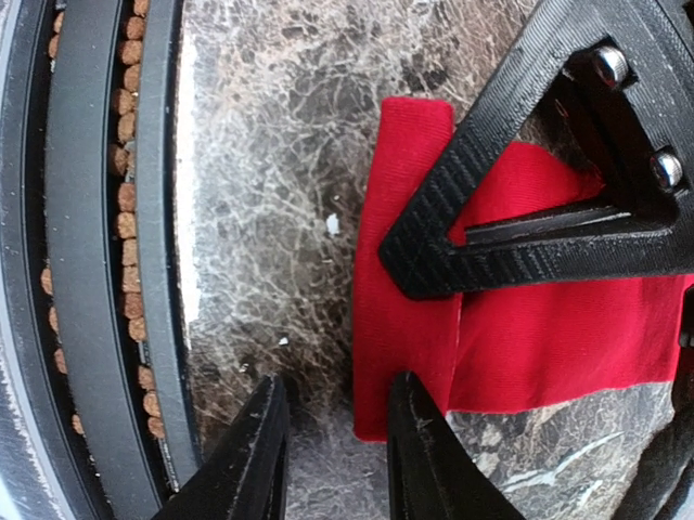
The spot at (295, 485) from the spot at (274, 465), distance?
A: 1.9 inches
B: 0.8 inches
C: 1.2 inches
A
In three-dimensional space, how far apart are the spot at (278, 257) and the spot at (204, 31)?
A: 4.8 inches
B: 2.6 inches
B
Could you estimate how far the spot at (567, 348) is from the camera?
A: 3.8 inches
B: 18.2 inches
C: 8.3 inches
A
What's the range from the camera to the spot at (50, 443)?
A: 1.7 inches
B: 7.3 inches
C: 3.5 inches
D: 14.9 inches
C
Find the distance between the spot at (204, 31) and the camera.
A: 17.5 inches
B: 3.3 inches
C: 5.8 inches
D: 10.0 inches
B
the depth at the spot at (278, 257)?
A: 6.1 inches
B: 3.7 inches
B
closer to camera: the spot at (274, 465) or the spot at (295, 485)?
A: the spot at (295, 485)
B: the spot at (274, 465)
B
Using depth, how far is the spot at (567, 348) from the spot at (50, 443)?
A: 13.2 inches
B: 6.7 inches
B
